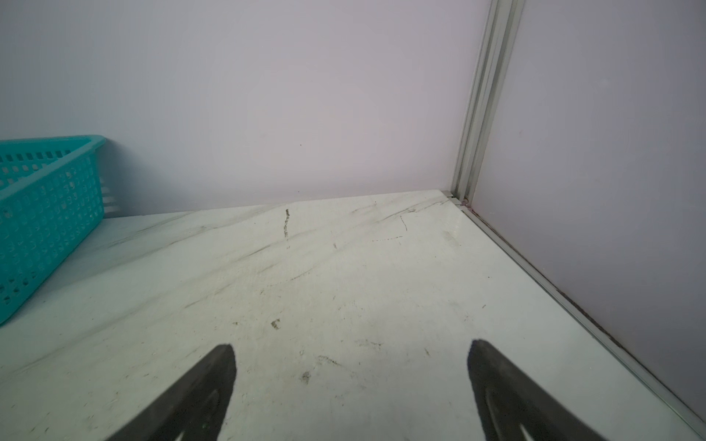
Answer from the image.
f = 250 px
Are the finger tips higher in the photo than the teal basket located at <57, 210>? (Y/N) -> N
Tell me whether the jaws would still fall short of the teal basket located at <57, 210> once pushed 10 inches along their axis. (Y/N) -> N
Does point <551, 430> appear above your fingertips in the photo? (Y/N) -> N
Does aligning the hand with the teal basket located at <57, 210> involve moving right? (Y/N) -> N
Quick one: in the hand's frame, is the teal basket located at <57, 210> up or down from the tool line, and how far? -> down: 1.3 inches
